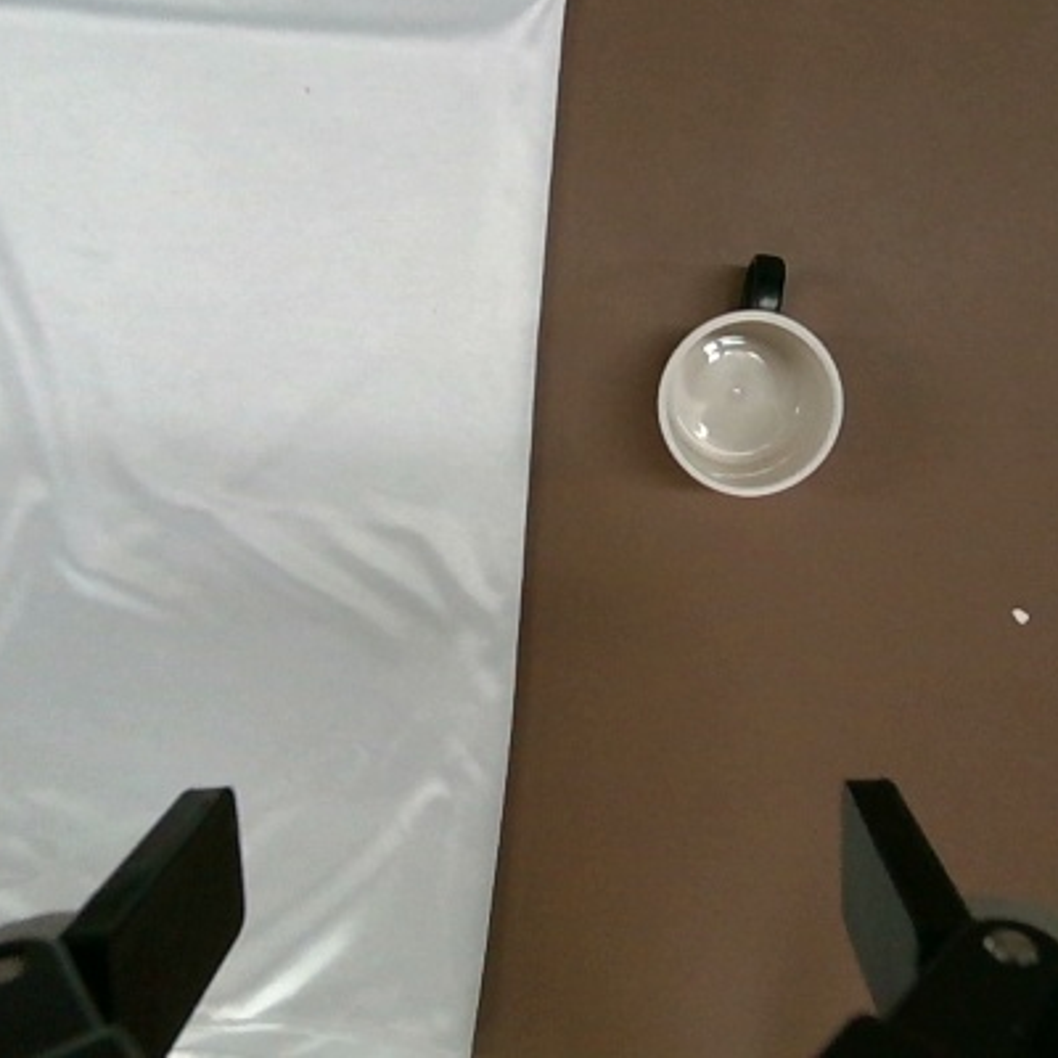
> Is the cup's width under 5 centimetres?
no
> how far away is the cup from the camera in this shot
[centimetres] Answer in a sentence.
Its depth is about 60.4 centimetres.
